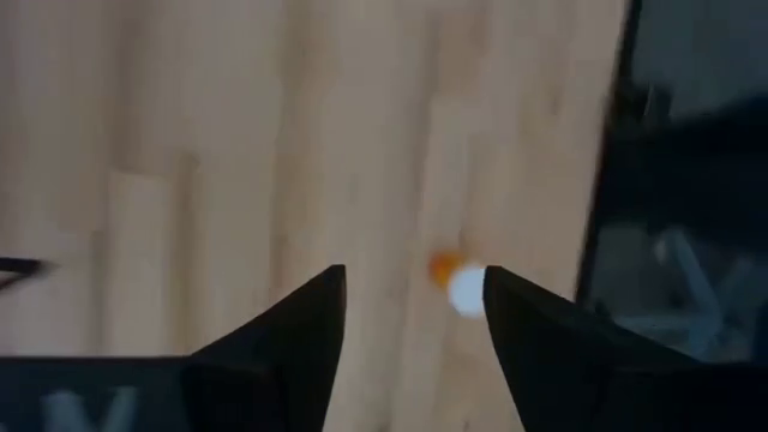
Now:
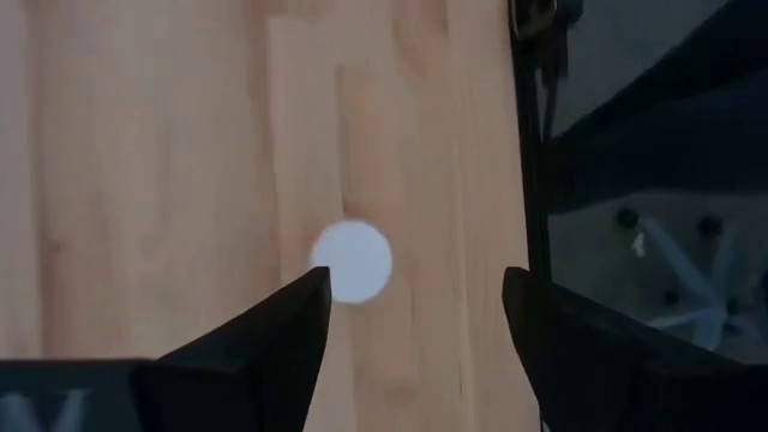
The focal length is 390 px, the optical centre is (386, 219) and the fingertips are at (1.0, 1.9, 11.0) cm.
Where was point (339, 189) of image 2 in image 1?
[460, 224]
